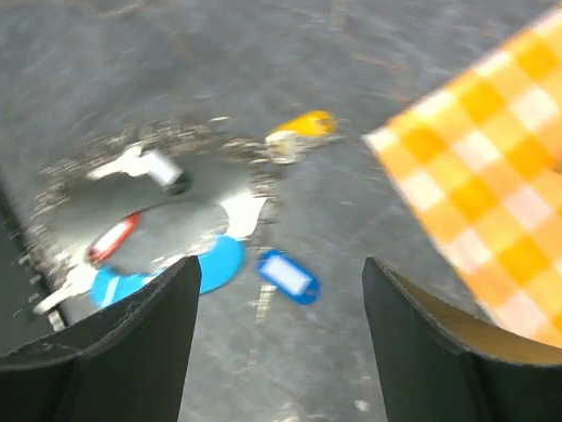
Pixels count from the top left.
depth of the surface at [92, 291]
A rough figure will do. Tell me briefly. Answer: In this image, the depth of the surface at [92, 291] is roughly 31cm.
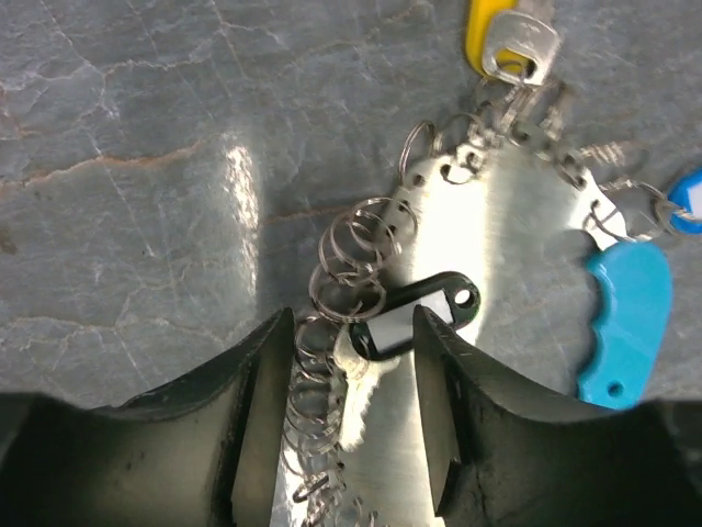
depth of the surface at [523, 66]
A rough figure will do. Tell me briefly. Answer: In this image, the depth of the surface at [523, 66] is roughly 14cm.
